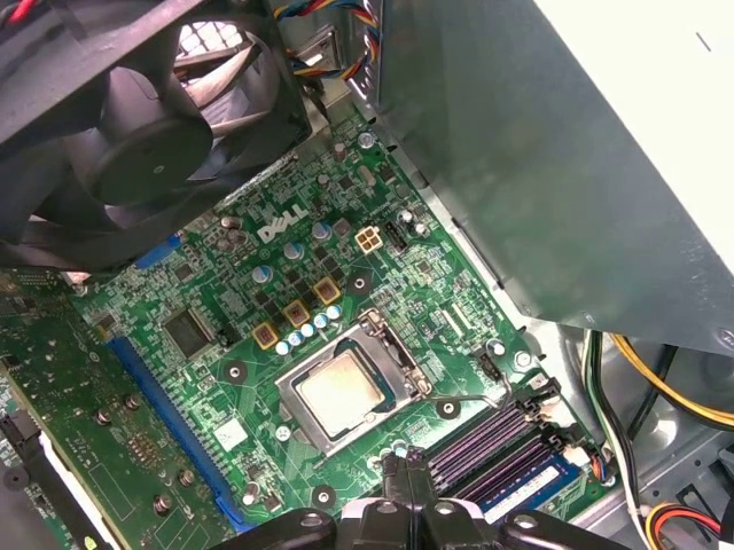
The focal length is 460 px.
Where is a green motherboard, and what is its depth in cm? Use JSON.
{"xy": [304, 321], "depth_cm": 21.6}
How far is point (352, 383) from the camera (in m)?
0.218
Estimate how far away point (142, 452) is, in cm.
18.4
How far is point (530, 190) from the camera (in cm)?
13.5
